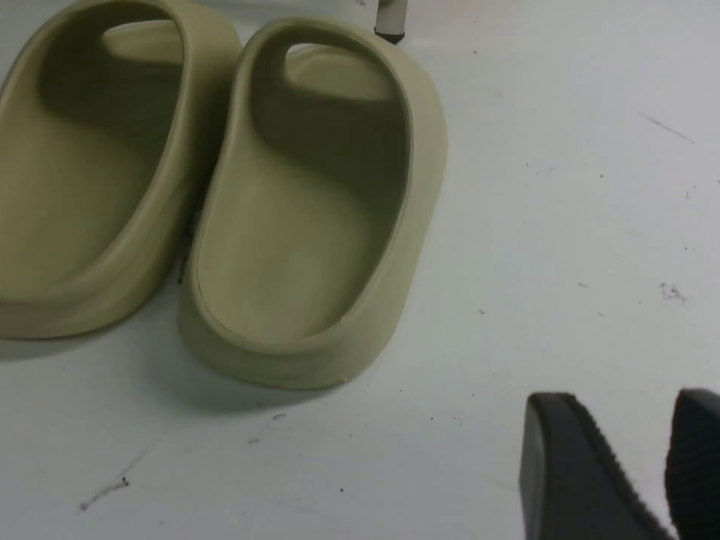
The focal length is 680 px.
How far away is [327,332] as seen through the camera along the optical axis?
23.3 centimetres

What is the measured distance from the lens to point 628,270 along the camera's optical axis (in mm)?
306

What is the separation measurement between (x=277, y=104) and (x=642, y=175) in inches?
7.56

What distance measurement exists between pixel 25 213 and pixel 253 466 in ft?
0.52

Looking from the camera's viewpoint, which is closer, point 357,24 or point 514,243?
point 514,243

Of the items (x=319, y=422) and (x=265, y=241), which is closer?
(x=319, y=422)

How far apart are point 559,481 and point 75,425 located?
8.02 inches

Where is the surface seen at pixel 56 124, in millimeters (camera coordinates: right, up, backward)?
(-146, 70, -328)

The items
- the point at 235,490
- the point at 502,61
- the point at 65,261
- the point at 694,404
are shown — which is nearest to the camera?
the point at 694,404

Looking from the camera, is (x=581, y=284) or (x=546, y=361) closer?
(x=546, y=361)

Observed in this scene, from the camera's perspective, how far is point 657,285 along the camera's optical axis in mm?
300

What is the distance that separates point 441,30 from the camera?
0.49 meters

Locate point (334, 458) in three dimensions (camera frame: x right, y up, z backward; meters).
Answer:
(-0.009, -0.065, -0.233)

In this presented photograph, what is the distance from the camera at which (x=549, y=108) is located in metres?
0.41

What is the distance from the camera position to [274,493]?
223mm

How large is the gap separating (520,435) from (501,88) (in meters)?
0.26

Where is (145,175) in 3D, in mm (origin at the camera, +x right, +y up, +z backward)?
(-100, 44, -318)

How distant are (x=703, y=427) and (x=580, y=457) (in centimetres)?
3.0

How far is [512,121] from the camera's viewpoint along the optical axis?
39.8 centimetres

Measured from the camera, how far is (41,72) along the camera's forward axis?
32.1cm

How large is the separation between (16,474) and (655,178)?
321 mm

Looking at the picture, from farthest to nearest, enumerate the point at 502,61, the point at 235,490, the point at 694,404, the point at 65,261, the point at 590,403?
the point at 502,61
the point at 65,261
the point at 590,403
the point at 235,490
the point at 694,404

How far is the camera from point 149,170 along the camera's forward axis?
0.32 metres
